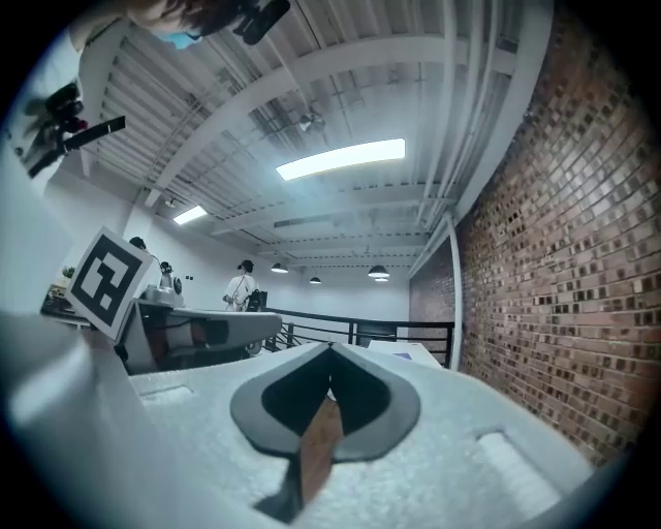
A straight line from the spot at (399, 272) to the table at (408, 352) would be 5.31 m long.
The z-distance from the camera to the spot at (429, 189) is 1.62 m.
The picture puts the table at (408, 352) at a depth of 1.28 m.
